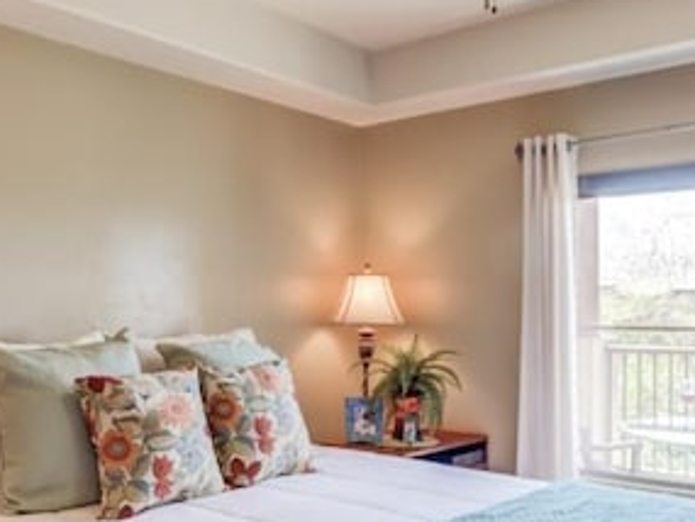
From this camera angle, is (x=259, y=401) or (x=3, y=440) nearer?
(x=3, y=440)

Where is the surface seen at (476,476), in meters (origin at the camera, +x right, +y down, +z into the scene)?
(0.43, 0.74, 2.83)

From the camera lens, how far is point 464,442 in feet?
12.8

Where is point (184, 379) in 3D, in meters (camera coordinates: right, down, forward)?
(-0.53, 0.38, 2.57)

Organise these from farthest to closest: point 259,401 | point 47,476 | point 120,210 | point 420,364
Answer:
point 420,364, point 120,210, point 259,401, point 47,476

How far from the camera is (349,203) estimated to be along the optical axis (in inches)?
182

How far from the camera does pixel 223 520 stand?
86.4 inches

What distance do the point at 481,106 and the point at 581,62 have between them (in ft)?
2.39

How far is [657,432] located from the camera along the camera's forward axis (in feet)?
12.6

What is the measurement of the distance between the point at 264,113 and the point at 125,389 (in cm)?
207

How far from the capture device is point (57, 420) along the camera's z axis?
2.30 metres

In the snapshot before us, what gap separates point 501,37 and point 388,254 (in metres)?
1.30

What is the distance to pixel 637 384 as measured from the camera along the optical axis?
12.8ft

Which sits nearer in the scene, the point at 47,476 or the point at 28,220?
the point at 47,476

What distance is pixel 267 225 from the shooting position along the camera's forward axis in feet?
13.3

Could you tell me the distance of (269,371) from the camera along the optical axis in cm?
289

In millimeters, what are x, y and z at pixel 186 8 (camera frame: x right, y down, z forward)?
(-647, -1001, 3246)

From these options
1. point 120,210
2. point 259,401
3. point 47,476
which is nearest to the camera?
point 47,476

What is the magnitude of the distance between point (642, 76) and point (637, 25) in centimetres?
39

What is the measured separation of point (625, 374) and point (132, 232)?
7.67 feet

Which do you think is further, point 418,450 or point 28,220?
point 418,450

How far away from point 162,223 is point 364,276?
1.18 metres

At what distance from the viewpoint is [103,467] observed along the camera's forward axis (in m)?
2.24
